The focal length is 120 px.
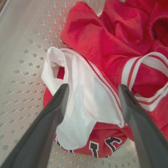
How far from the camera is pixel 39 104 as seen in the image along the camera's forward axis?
0.635 ft

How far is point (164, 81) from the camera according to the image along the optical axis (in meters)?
0.137

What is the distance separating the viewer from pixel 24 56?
137mm

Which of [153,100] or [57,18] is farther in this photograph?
[57,18]

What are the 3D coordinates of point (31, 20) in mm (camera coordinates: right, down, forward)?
(-53, -64, 124)

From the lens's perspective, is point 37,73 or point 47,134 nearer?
point 47,134

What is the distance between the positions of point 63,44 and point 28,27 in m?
0.056

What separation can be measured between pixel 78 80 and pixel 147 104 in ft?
0.265

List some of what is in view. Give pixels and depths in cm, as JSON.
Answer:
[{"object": "clothing", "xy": [105, 40], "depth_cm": 14.3}, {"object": "basket", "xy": [4, 70], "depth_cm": 12.3}]

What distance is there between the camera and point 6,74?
128 mm

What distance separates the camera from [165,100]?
0.131 metres

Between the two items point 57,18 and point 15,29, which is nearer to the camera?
point 15,29

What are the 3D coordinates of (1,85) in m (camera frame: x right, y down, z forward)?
(-0.083, 0.002, 0.127)

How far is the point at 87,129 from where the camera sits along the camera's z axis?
0.469ft

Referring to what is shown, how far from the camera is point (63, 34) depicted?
14.7 cm

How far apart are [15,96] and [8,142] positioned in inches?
2.05

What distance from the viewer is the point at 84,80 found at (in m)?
0.145
